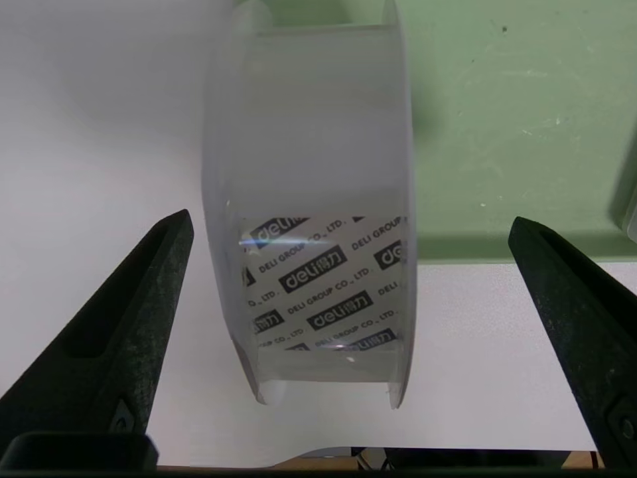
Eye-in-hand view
**Question:** Estimate the real-world distance between point (625,174) and point (22,413). A rough figure will do. Spell it out.
**Answer:** Twenty centimetres.

**Question:** what depth is point (87,93) at
A rough figure will do. Spell it out.
**Answer:** Sixteen centimetres.

**Question:** Between point (64,102) and point (213,293), which is at greater depth?
**Answer:** Point (213,293).

**Question:** How far apart, point to point, are point (54,459) and point (583,364)? A rough figure will do. Spell it out.
**Answer:** Ten centimetres.

**Question:** Check if point (583,364) is closer to camera than point (54,459). (yes/no)
**Answer:** No.

**Question:** Along the viewing direction, how far away is point (625,174)? A rough figure will do. Spell it out.
**Answer:** Seventeen centimetres.

**Question:** At what distance from the camera does point (22,413) appear? A rough figure will do. Spell it out.
**Answer:** Six centimetres.

